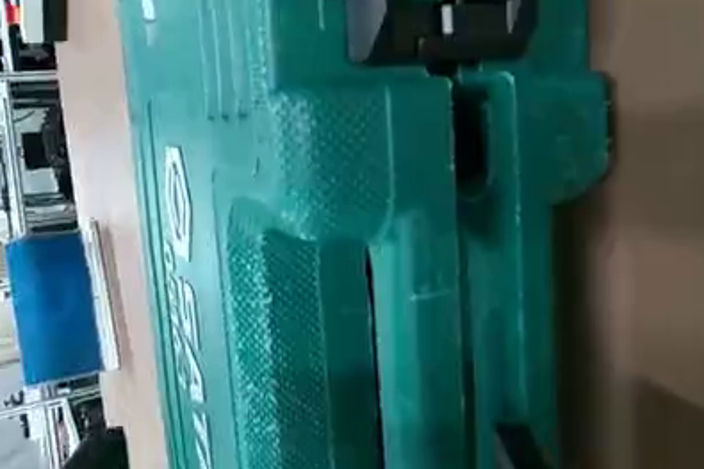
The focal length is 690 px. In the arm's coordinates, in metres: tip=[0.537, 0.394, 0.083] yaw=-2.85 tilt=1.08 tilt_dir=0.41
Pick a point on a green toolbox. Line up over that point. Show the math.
Green toolbox: pixel (369, 106)
Where the gripper would land: (585, 355)
Gap right in the picture ≈ 0.005 m (measured in the arm's xy plane; from this camera angle, the point appears left of the landing spot)
Gap up in the picture ≈ 0.074 m
Picture right, in the arm's axes = (cos(yaw), sin(yaw)) = (cos(-2.85), sin(-2.85)) = (-0.958, -0.287)
Picture up, in the arm's axes = (-sin(yaw), cos(yaw)) = (0.287, -0.958)
Move = gap right · picture right + gap up · picture up = 0.005 · (-0.958, -0.287) + 0.074 · (0.287, -0.958) = (0.016, -0.072) m
Target = tip + move = (0.537, 0.394) + (0.016, -0.072) = (0.553, 0.322) m
Distance to move = √(0.016² + (-0.072)²) = 0.074 m
Already lined up (within 0.02 m)? 0.074 ≥ 0.02, so no
